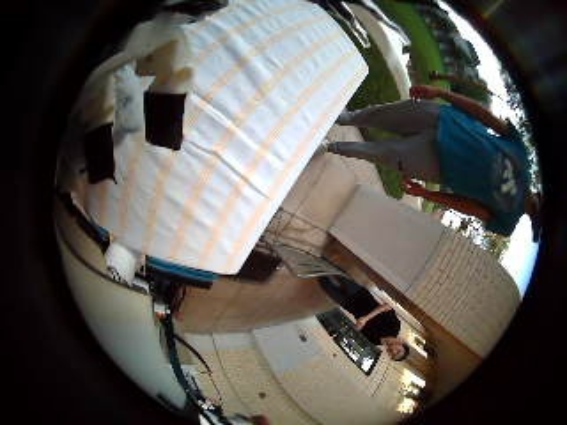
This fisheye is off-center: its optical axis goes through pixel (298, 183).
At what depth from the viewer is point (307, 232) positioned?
1.535 m

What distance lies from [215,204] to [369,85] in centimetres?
194.1

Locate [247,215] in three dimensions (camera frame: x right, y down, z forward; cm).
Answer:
(-9.9, 4.1, 26.1)

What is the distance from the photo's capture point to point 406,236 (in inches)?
41.74

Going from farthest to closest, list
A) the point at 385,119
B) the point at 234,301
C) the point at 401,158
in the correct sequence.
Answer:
the point at 234,301, the point at 385,119, the point at 401,158

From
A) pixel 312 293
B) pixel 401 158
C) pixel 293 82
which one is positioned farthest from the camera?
pixel 312 293

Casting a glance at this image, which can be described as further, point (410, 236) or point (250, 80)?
point (410, 236)

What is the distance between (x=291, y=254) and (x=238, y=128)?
441mm

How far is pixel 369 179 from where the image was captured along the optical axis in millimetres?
1851

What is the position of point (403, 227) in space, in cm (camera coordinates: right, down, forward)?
(111.4, 33.6, 112.3)

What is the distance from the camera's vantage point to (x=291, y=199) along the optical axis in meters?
1.246

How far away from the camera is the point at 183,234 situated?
7.92 inches

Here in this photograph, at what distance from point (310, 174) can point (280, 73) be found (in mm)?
1085

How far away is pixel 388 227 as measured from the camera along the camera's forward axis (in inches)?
48.56

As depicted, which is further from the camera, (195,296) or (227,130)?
(195,296)

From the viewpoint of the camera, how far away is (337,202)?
1631 millimetres

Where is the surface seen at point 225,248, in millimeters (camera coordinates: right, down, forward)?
(-154, 118, 261)

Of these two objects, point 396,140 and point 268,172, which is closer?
point 268,172

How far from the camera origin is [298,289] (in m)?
2.043

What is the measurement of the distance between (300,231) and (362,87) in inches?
70.74

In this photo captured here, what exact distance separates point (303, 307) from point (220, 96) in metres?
3.715

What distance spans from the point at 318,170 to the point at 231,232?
113.5cm

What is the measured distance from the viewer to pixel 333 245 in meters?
1.980
